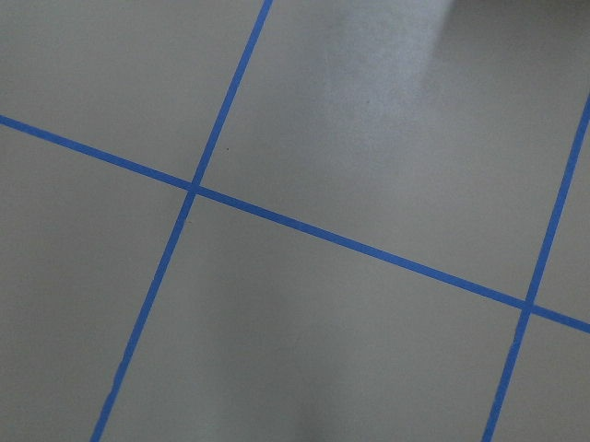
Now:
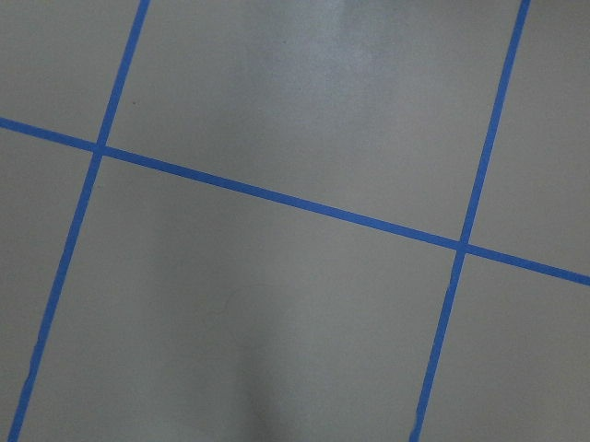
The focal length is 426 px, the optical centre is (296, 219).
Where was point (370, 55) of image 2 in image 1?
[447, 118]
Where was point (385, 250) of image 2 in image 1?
[451, 303]
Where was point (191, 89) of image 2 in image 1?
[279, 140]
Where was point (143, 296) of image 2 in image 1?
[220, 326]
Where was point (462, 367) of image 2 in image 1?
[521, 426]
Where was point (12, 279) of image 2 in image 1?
[106, 300]
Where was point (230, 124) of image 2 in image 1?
[312, 174]
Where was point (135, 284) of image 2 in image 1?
[214, 315]
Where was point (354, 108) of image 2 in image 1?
[429, 166]
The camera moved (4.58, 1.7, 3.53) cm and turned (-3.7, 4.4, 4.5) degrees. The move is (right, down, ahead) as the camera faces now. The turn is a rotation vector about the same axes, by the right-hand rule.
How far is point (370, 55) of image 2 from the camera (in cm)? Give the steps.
Match in image 1: (447, 118)
Lens distortion: small
With the camera's turn undone = (447, 118) rotated by (3.7, -4.4, -4.5) degrees = (404, 81)
Disparity in x = 404 − 370 = 34 px
Pixels from centre = 404 − 296 = 108 px
Depth = (focal length × move right − pixels from centre × move ahead) / disparity = (426 × 4.58 − 108 × 3.53) / 34 = (1951.08 − 381.24) / 34 = 1569.84 / 34 = 46.2 cm
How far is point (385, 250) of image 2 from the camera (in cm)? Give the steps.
Match in image 1: (451, 303)
Lens distortion: small
With the camera's turn undone = (451, 303) rotated by (3.7, -4.4, -4.5) degrees = (418, 262)
Disparity in x = 418 − 385 = 33 px
Pixels from centre = 418 − 296 = 122 px
Depth = (focal length × move right − pixels from centre × move ahead) / disparity = (426 × 4.58 − 122 × 3.53) / 33 = (1951.08 − 430.66) / 33 = 1520.42 / 33 = 46.1 cm
